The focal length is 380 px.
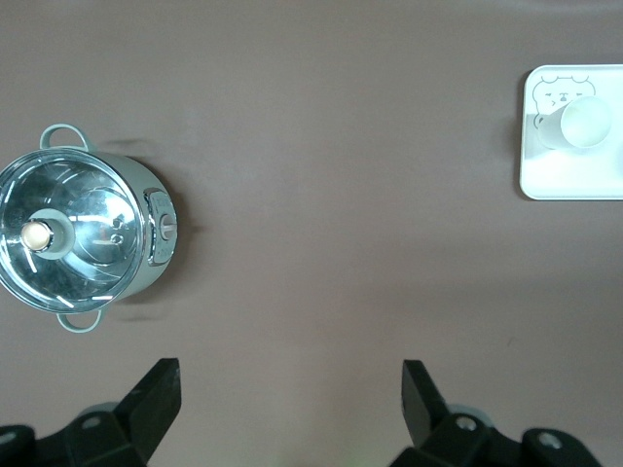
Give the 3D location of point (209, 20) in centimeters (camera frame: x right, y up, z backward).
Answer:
(-17.7, 36.7, -63.2)

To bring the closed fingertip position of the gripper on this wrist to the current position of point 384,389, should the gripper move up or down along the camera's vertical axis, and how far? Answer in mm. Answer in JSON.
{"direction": "down", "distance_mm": 217}

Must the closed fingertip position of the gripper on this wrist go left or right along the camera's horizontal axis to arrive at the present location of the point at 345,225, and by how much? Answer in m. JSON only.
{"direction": "right", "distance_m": 0.064}

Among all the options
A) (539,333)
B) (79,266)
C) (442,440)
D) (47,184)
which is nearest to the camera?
(442,440)

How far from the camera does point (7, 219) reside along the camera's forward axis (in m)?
0.55

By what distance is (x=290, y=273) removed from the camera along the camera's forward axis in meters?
0.67

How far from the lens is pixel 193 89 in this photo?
2.116 ft

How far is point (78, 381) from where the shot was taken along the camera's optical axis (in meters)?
0.71

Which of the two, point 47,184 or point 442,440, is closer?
point 442,440

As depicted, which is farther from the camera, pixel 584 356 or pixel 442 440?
pixel 584 356

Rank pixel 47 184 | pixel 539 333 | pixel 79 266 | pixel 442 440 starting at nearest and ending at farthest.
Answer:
pixel 442 440
pixel 47 184
pixel 79 266
pixel 539 333

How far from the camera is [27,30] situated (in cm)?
64.2

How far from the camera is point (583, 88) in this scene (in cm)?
62.3

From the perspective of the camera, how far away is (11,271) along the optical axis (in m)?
0.56

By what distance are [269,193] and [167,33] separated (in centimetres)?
32.0

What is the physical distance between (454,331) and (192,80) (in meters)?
0.64

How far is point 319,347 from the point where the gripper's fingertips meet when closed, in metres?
0.54

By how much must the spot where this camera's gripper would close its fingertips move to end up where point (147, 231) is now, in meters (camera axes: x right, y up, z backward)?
(-0.231, 0.072, -0.378)

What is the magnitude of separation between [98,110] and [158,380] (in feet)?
2.20

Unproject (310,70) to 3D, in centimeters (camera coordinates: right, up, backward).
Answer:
(-0.8, 28.3, -63.7)

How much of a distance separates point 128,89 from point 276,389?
0.60 metres

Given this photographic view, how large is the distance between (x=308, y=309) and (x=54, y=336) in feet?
1.57

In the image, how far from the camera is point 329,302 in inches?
26.67

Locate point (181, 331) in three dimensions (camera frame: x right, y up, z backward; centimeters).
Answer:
(-24.4, -17.2, -69.1)

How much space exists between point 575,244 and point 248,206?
1.893 ft

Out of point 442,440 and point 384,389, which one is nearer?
point 442,440

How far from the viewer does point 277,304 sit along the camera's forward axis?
0.68m
